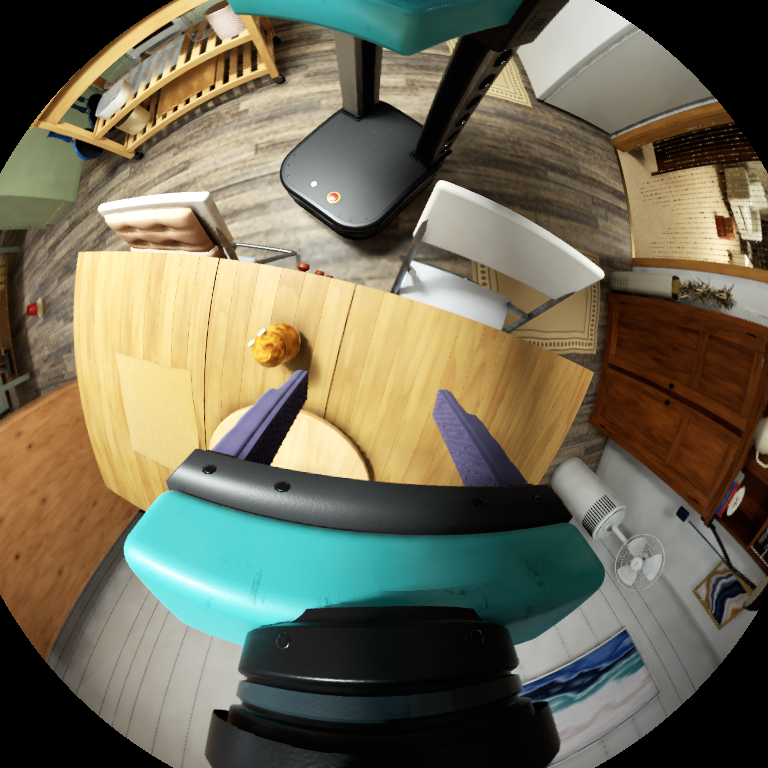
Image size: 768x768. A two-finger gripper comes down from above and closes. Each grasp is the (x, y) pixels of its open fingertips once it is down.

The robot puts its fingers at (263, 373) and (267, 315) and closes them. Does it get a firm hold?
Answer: Yes

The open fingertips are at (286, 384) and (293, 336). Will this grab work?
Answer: No

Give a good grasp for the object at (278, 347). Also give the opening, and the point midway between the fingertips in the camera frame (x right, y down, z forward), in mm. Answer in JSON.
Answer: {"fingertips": [[260, 323], [284, 368]], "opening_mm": 77, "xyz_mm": [-163, -55, 360]}

